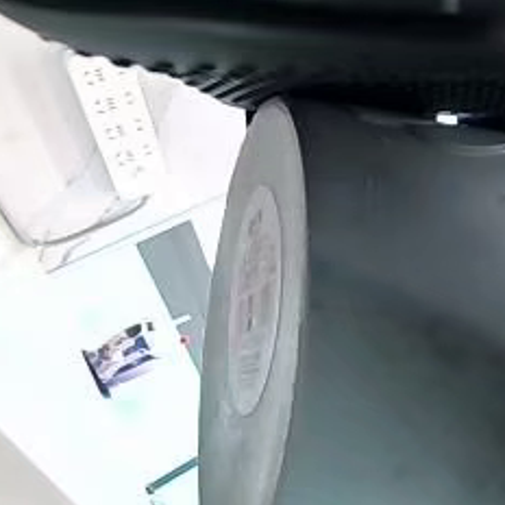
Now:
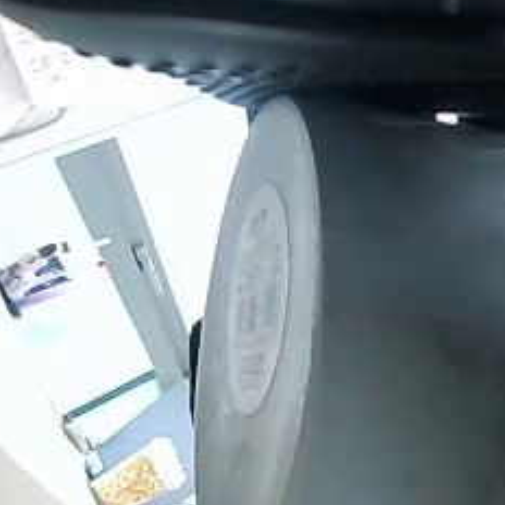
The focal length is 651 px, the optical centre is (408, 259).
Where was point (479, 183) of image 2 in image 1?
moved
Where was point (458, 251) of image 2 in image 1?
moved
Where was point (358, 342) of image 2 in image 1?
moved
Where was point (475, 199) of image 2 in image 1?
moved
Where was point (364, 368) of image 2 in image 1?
moved
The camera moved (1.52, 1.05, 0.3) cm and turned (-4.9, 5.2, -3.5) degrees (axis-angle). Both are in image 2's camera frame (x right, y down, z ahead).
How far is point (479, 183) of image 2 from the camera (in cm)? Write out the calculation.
Same point in image 1: it moved, so can't triangulate
Estimated depth ≈ 7.3 cm
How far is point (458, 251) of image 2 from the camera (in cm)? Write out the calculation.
Same point in image 1: it moved, so can't triangulate
Estimated depth ≈ 6.8 cm
